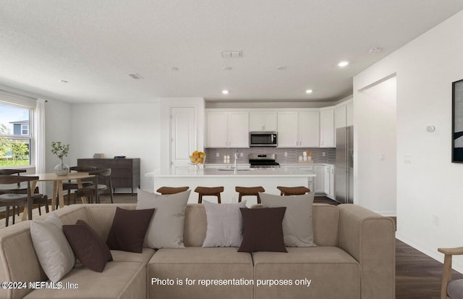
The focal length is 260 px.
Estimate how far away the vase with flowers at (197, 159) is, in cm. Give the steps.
Edge pixels: (197, 150), (197, 169)
Actual size ≈ 32.3 cm
Size in pixels = 169 - 150 = 19 px
Distance = focal length * actual size / size in pixels = 260 * 32.3 / 19 = 442.0 cm
